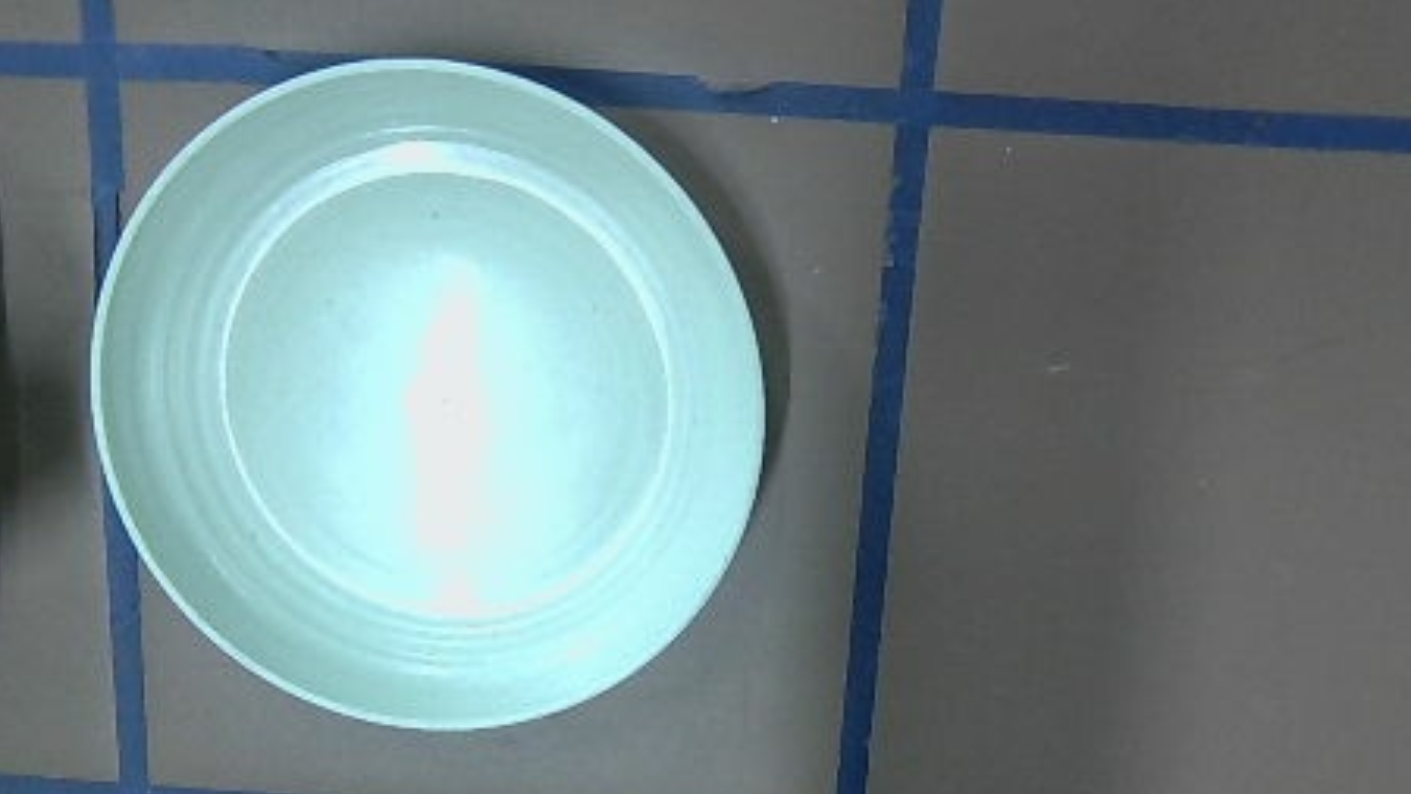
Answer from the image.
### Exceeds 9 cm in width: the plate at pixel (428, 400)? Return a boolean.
True

